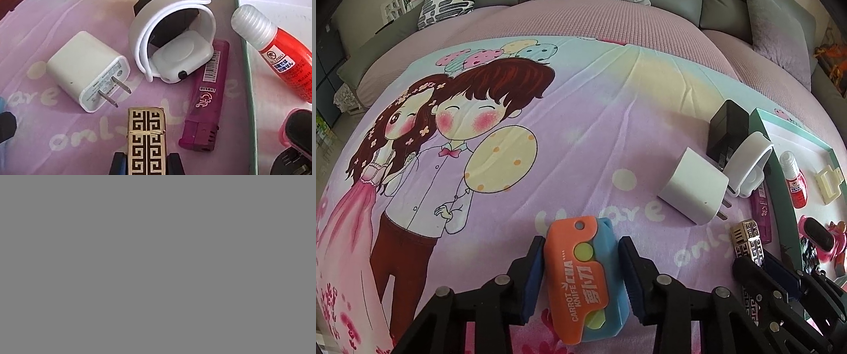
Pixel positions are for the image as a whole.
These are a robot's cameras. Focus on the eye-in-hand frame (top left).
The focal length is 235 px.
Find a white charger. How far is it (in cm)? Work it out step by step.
Pixel: (88, 70)
Edges: (69, 96), (115, 51)
Apparent size = sqrt((115 - 69)^2 + (96 - 51)^2) = 64 px
Physical size ≈ 4.0 cm
Distance = focal length * physical size / apparent size = 235 * 4.0 / 64 = 14.7 cm
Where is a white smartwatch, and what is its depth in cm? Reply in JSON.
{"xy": [174, 43], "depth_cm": 15.5}
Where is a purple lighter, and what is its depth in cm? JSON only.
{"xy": [206, 92], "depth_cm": 13.6}
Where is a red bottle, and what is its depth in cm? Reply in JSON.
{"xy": [288, 54], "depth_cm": 10.9}
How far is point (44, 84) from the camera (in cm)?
17.0
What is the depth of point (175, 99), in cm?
14.8
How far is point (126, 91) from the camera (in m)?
0.147
